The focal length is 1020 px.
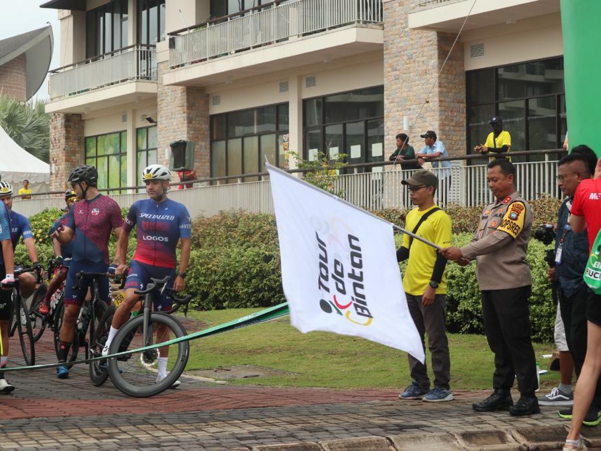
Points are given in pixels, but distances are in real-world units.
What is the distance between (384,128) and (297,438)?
18.9 metres

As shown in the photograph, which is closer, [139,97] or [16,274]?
[16,274]

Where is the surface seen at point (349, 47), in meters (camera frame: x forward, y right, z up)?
(25.28, 1.21, 4.40)

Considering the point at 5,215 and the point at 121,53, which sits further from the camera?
the point at 121,53

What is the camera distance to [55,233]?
10.4m

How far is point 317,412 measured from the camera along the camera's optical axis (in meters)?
7.93

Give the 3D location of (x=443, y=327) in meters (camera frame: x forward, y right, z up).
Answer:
(8.45, 1.19, -0.84)

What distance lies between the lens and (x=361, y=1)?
24.6 m

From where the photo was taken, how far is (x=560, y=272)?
7.56m

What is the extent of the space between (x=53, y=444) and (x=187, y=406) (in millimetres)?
1875

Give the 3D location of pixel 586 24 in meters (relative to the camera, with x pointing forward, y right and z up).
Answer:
(8.94, 2.51, 1.77)

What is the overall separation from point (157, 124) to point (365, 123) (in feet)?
33.1

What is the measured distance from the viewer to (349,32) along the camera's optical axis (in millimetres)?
24487

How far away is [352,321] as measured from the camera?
20.9ft

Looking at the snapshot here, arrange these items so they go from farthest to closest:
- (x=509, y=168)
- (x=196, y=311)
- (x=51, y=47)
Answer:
(x=51, y=47), (x=196, y=311), (x=509, y=168)

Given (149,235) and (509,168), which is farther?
(149,235)

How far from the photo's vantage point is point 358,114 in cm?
2684

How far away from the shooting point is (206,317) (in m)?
16.5

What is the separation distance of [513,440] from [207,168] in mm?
26434

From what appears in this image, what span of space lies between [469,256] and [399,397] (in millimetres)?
1732

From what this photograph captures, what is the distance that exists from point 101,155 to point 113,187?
1538 mm

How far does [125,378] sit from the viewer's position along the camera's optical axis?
29.8 ft

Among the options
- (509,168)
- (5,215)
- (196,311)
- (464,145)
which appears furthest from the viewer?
(464,145)
